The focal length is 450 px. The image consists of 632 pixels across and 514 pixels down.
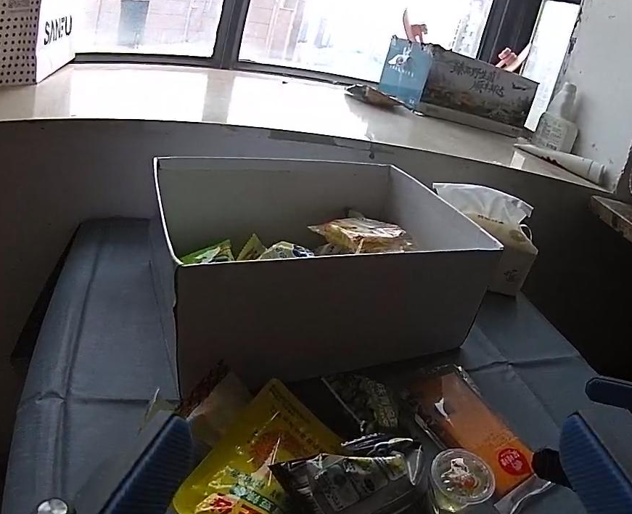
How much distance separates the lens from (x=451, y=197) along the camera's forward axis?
552 millimetres

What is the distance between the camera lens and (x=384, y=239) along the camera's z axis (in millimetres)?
434

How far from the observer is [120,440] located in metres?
0.277

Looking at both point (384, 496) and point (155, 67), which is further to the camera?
point (155, 67)

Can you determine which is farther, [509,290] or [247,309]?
[509,290]

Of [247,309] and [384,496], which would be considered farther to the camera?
[247,309]

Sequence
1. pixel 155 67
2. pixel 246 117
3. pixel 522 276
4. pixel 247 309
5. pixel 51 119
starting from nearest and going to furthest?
pixel 247 309 → pixel 51 119 → pixel 522 276 → pixel 246 117 → pixel 155 67

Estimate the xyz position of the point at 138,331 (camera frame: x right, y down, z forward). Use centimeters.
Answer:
(-16.3, 6.4, 37.9)

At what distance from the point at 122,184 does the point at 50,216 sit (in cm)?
11.4

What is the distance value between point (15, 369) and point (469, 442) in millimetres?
707

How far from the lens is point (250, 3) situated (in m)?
0.961

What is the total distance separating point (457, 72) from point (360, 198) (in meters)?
0.532

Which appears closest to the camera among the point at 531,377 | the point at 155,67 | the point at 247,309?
the point at 247,309

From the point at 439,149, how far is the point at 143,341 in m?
0.502

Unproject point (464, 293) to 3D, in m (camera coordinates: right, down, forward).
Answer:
(0.137, 0.033, 0.395)

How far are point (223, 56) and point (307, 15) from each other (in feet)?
0.765

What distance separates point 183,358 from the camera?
301 millimetres

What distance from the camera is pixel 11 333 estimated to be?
0.585m

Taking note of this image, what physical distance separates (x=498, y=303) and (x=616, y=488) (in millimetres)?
499

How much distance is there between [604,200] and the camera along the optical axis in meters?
0.730

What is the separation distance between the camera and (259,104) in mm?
674

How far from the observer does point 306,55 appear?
1.070m

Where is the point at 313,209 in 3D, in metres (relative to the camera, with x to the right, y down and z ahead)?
(-0.004, -0.055, 0.522)
